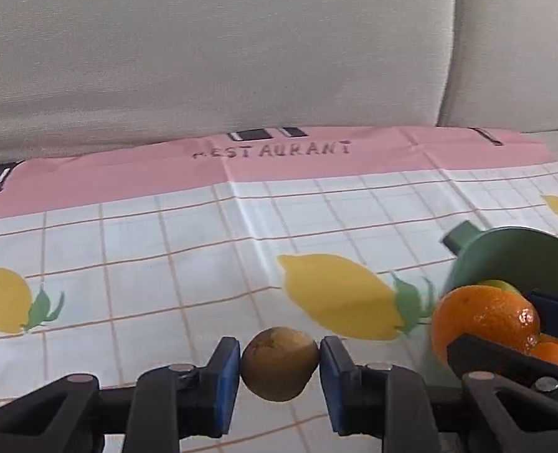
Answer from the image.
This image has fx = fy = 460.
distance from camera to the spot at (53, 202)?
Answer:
around 14.7 in
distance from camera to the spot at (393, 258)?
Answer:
around 15.0 in
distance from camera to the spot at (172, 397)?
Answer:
around 3.5 in
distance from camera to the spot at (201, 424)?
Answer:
around 3.9 in
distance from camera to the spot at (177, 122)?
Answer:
around 19.2 in
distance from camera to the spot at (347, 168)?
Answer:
around 18.4 in
